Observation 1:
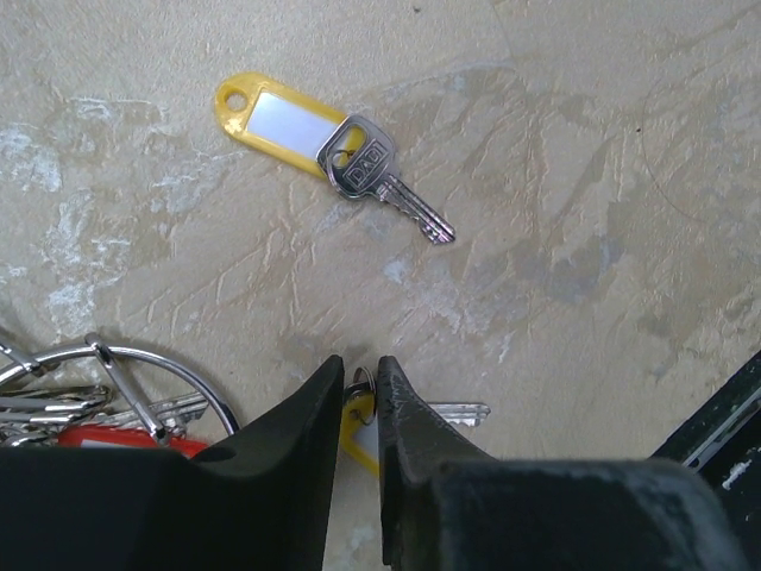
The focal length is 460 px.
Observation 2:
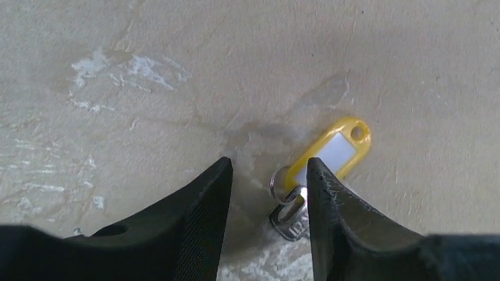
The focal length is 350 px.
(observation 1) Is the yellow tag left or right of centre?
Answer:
Left.
